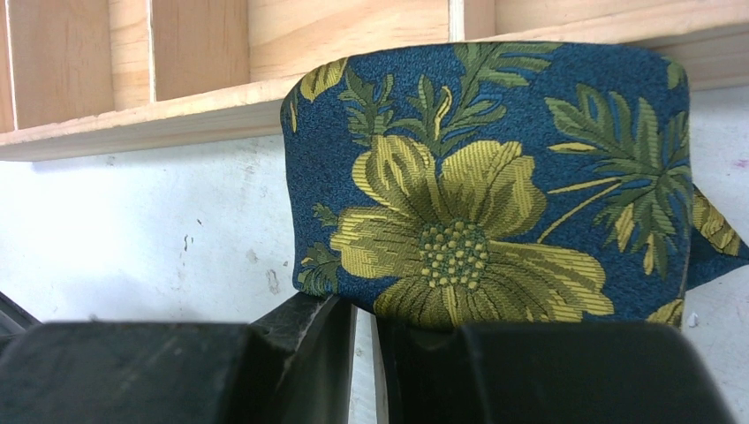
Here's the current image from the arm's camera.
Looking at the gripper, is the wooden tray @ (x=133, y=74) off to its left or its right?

left

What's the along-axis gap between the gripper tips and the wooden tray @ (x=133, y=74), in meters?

0.116 m

